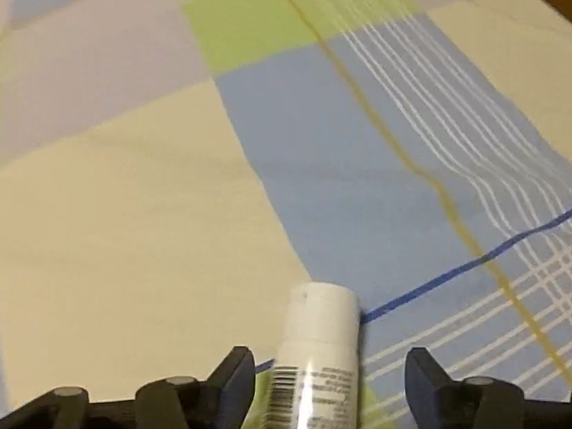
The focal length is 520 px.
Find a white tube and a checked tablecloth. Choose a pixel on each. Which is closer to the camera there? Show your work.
White tube: pixel (312, 380), depth ≈ 15.0 cm
Checked tablecloth: pixel (136, 222), depth ≈ 23.1 cm
Compare the depths: 15.0 < 23.1
Closer: white tube
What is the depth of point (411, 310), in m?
0.202
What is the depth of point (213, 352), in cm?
19.5
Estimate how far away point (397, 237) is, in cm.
22.1
